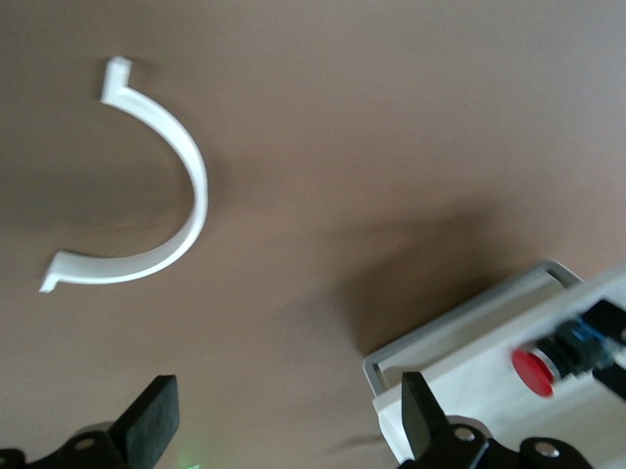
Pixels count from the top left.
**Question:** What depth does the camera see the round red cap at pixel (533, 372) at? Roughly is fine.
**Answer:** 36 cm.

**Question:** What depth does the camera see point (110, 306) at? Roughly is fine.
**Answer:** 35 cm.

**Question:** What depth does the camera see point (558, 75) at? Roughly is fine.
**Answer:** 34 cm.

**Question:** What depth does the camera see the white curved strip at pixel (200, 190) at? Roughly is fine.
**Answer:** 30 cm.

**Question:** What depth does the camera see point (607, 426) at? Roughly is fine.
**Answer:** 37 cm.

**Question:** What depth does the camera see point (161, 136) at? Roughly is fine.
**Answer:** 28 cm.

